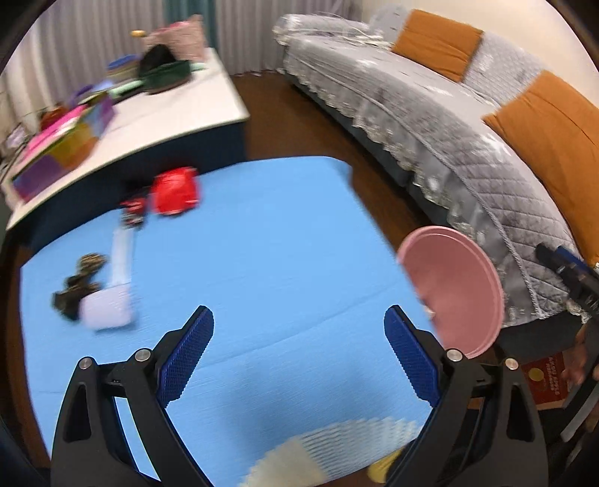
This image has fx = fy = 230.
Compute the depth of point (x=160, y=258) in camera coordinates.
0.28m.

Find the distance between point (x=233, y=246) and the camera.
0.30m.

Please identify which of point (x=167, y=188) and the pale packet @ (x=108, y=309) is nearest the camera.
The pale packet @ (x=108, y=309).

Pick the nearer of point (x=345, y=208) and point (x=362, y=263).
Point (x=362, y=263).

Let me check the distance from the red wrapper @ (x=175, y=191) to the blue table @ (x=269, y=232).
0.16m.

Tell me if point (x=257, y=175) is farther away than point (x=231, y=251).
Yes.

